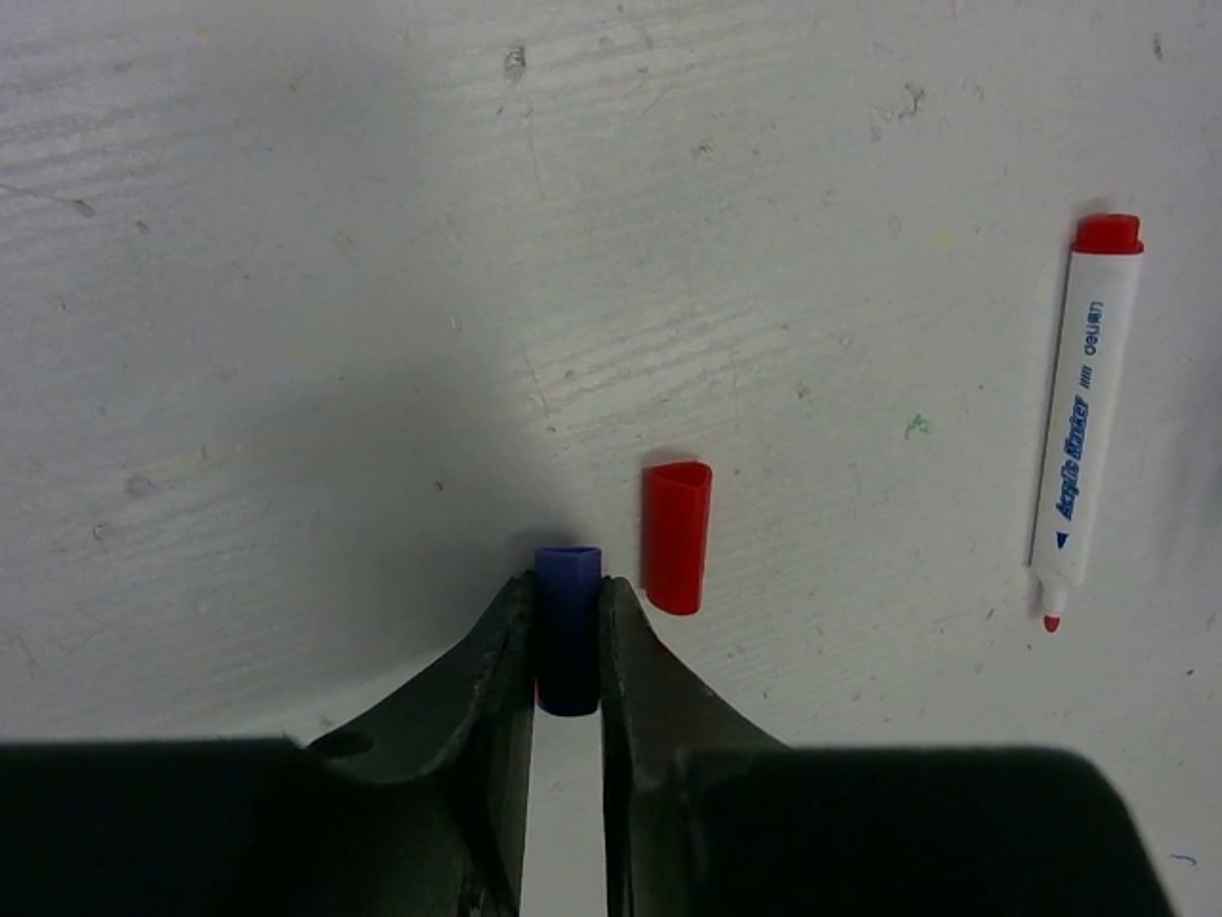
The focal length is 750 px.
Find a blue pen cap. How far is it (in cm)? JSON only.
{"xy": [566, 572], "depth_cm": 13.3}
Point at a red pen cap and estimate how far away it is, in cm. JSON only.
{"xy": [676, 488], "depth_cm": 14.3}
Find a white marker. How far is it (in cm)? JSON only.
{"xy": [1104, 262], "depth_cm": 15.7}
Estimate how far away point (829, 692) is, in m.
0.193
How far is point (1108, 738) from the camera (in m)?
0.249
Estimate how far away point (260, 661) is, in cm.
13.8
